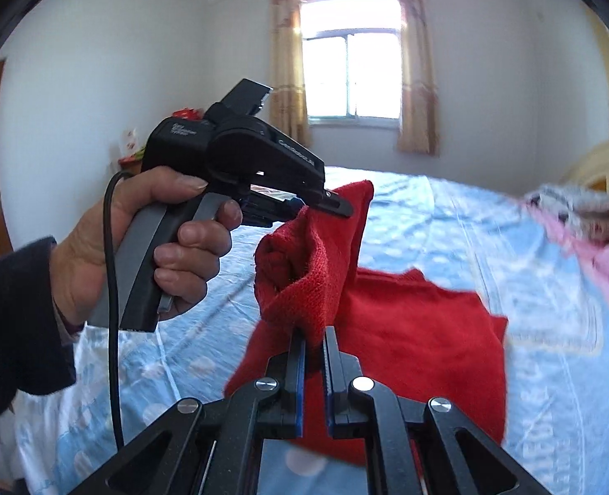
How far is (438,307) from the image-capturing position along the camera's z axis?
251mm

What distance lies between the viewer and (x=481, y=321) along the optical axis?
21.4 centimetres

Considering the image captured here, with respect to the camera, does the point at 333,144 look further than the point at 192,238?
Yes

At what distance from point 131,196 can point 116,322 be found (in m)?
0.073

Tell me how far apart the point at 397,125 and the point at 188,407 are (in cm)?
224.2

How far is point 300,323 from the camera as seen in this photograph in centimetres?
10.9

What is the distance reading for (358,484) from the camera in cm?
11.2

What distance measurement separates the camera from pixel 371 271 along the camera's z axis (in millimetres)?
348

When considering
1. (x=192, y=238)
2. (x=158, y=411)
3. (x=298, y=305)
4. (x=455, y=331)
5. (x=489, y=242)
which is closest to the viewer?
(x=298, y=305)

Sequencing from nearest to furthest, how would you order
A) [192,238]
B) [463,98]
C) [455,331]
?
[192,238]
[455,331]
[463,98]

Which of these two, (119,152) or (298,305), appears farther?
(119,152)

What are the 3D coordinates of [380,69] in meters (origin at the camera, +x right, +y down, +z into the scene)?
(0.648, -1.574, 1.760)

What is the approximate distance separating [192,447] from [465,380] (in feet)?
0.651

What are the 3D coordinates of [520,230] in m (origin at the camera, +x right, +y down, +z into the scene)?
(0.617, -0.064, 0.536)

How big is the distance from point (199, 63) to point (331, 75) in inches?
59.91

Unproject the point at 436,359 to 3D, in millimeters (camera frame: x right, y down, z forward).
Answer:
(113, 94, 180)

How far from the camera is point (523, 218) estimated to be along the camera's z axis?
643mm

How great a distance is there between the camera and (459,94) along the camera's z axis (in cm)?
148.7

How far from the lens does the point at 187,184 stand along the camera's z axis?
0.131 meters

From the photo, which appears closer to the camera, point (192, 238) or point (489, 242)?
point (192, 238)

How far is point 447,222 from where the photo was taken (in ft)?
1.870

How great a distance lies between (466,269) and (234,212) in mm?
378

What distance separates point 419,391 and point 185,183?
21.6 cm
